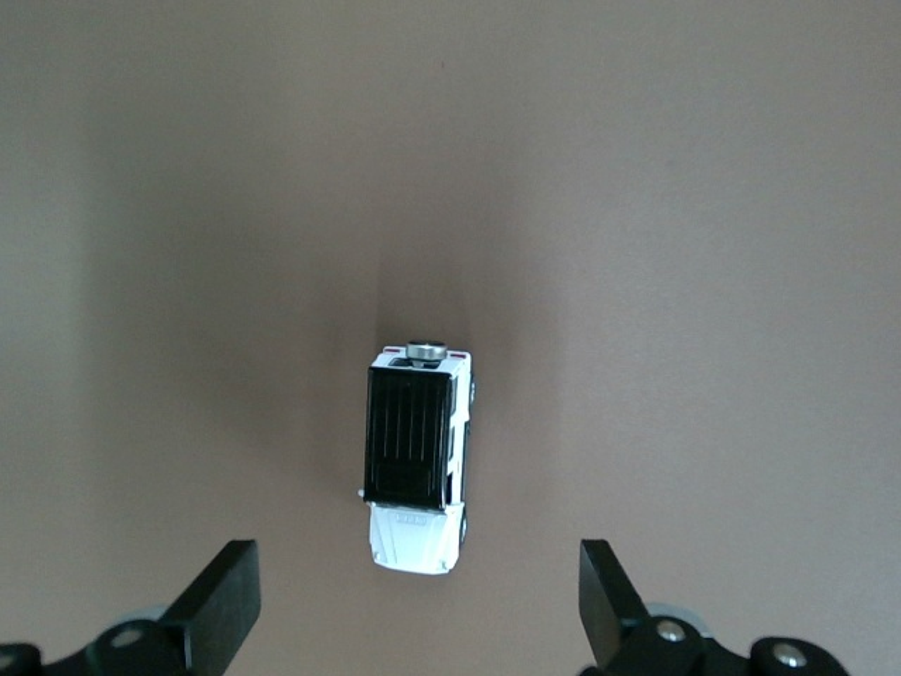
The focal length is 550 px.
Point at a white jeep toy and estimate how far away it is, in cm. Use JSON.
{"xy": [420, 380], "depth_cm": 26.7}
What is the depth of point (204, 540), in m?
0.35
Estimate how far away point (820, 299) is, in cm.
28.2
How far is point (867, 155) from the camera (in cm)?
27.2
